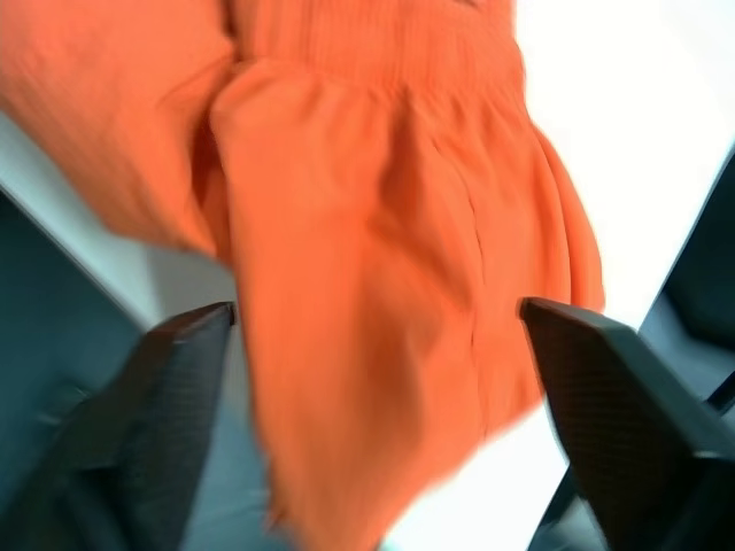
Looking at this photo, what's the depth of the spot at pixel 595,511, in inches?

2.9 inches

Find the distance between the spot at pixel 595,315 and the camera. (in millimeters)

85 millimeters

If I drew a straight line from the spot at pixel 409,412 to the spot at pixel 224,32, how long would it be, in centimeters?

12.3 centimeters

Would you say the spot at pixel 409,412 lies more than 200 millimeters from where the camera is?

nope

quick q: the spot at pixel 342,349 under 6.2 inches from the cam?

yep

